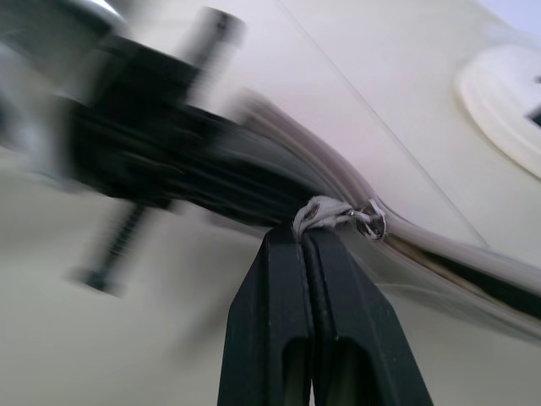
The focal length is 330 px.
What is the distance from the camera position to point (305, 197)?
0.098m

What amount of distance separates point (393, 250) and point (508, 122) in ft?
0.969

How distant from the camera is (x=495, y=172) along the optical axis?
29.5 centimetres

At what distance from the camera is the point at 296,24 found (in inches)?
14.63

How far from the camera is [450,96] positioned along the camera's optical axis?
1.152ft

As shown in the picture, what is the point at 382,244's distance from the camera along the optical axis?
101 millimetres

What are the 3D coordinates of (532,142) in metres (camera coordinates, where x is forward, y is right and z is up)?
(0.301, 0.244, 0.055)

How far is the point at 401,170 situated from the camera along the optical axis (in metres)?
0.275

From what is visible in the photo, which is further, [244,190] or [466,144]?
[466,144]

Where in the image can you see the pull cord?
(325, 213)

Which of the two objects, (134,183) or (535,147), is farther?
(535,147)

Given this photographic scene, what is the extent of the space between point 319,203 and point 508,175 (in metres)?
0.286

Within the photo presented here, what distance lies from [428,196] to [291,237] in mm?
221

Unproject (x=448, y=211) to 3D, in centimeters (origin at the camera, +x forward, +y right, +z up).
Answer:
(25.8, 14.2, -0.7)

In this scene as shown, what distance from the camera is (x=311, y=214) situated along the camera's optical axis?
0.091 m

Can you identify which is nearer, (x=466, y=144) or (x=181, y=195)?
(x=181, y=195)

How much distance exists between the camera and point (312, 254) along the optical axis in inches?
2.92

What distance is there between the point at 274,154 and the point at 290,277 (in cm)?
4.8
